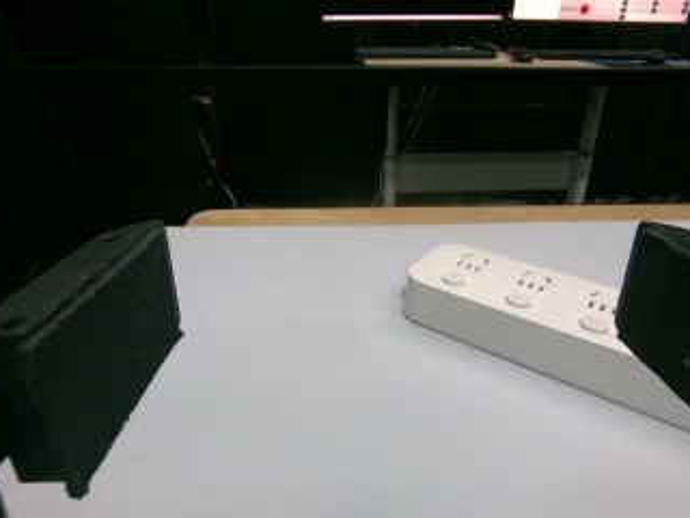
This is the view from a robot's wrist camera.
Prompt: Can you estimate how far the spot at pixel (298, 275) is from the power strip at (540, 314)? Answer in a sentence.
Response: Going straight from the power strip at (540, 314) to the spot at pixel (298, 275) covers 7 inches.

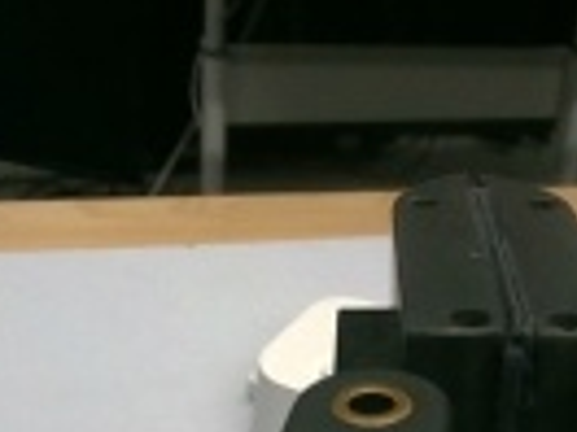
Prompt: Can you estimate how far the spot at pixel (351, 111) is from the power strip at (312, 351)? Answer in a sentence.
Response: Going straight from the power strip at (312, 351) to the spot at pixel (351, 111) covers 68 inches.

